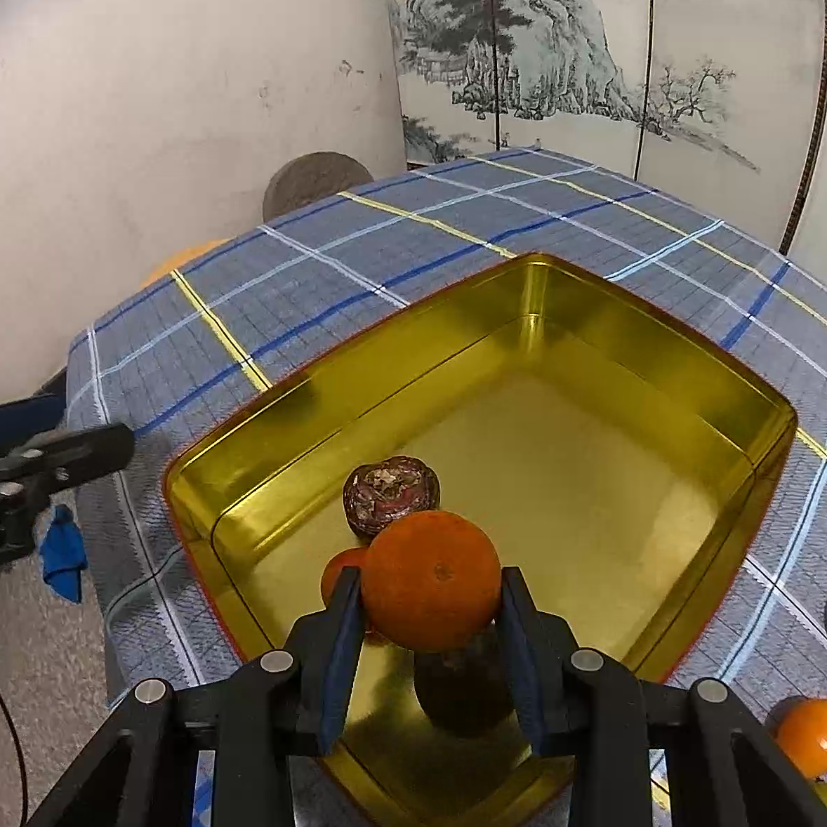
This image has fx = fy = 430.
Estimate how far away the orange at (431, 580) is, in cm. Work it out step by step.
Physical size ≈ 3.7 cm
Opposite edges: (431, 510), (431, 652)
Apparent size = 652 - 510 = 142 px
Depth = focal length * physical size / apparent size = 430 * 3.7 / 142 = 11.2 cm
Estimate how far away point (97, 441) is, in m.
0.119
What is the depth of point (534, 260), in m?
0.223
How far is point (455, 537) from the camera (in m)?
0.108
